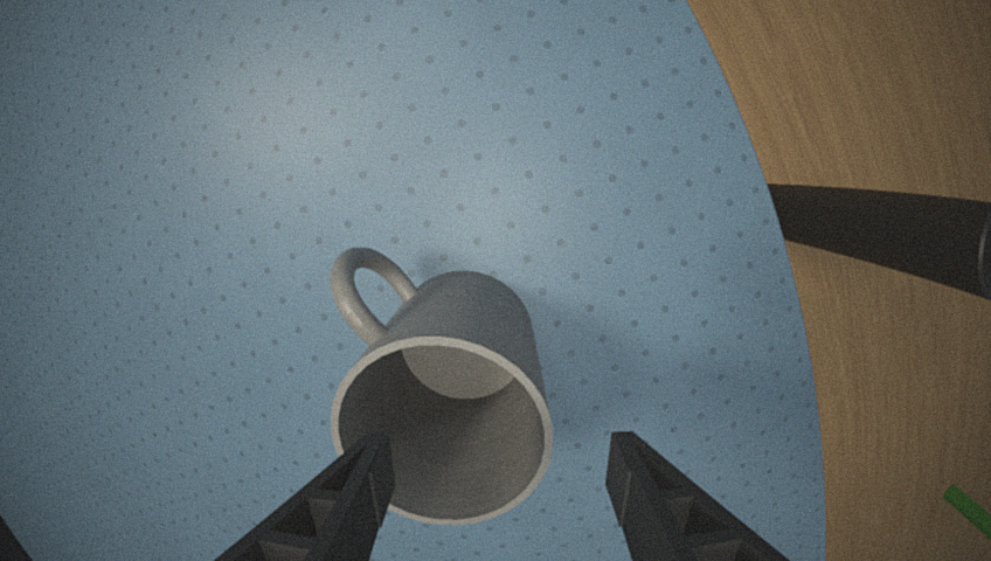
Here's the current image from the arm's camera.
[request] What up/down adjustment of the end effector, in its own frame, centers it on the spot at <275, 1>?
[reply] Up 0.192m.
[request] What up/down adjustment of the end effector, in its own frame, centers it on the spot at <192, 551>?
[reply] Down 0.259m.
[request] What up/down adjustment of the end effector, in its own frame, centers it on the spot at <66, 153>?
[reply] Up 0.119m.
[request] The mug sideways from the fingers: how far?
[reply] Left 0.032m.
